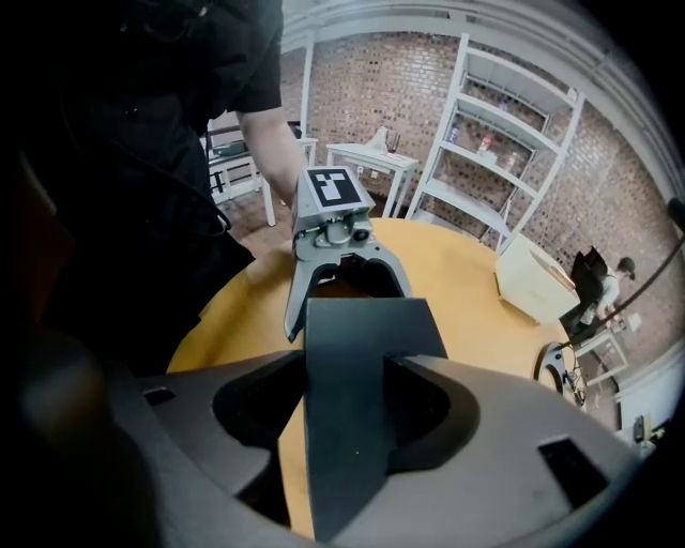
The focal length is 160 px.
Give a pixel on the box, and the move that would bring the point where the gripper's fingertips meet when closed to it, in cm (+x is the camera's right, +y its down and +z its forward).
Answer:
(348, 365), offset (1.0, 1.1, -0.8)

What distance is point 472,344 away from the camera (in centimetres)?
21.5

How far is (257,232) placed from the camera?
155.1 centimetres

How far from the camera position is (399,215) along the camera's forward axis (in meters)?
2.021

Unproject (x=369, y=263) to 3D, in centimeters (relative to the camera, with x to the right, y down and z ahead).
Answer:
(3.3, -0.8, 20.2)

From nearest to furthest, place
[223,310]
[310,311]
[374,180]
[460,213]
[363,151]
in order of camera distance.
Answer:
[310,311]
[223,310]
[363,151]
[460,213]
[374,180]

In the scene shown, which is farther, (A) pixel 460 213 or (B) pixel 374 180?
(B) pixel 374 180

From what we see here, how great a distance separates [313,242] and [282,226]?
1672 mm

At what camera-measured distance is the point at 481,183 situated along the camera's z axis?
4.493 ft

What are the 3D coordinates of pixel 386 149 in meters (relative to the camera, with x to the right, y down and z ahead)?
(0.405, -1.133, 1.285)

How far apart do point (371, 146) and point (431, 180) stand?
2.480 feet

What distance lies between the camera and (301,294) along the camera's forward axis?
0.156 metres

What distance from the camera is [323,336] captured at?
0.359 ft

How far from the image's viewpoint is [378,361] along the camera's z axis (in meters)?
0.102

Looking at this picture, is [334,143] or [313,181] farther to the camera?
[334,143]

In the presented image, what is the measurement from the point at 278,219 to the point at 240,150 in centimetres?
82.8

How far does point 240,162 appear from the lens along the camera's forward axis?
1.151m

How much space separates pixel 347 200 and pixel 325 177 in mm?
37
